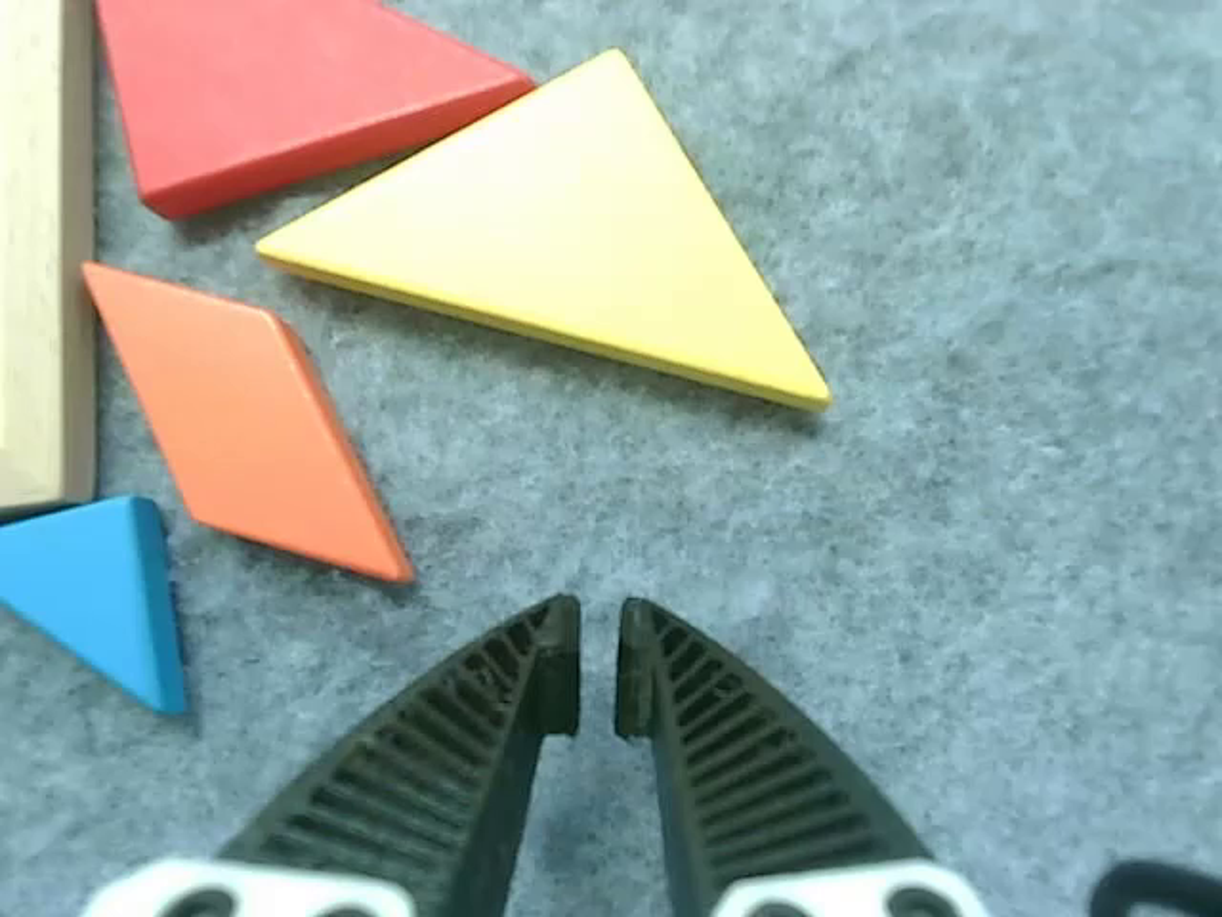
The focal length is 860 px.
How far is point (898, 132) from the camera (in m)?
0.147
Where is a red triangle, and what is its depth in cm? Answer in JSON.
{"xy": [249, 96], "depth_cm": 14.2}
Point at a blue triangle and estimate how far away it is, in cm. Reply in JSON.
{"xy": [86, 568], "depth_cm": 13.1}
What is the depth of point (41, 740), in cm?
13.6
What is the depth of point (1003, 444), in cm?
13.8
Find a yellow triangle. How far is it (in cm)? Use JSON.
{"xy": [562, 220], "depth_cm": 13.7}
